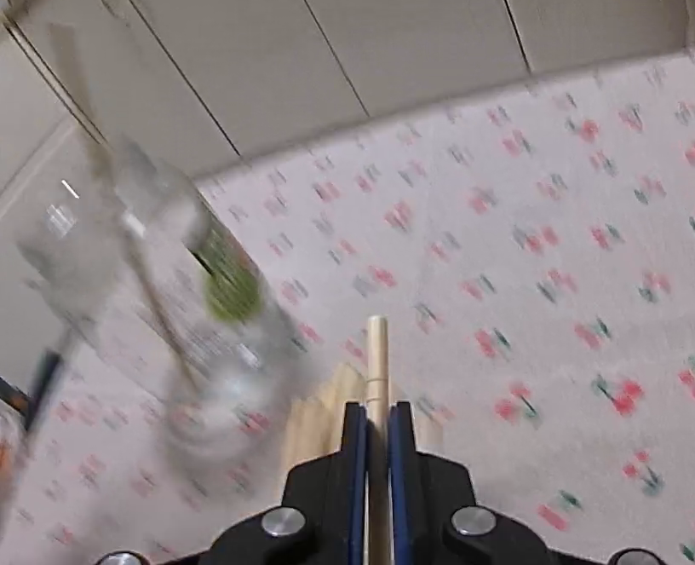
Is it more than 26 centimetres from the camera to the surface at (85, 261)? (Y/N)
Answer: N
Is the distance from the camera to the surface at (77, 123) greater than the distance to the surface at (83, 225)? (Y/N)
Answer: Y
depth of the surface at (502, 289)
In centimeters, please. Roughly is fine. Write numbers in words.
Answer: twenty-one centimetres
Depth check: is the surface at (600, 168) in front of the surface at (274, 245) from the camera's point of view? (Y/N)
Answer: Y
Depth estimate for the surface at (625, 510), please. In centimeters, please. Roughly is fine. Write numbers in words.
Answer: thirteen centimetres
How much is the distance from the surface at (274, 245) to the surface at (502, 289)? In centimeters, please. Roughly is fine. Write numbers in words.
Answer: fifteen centimetres
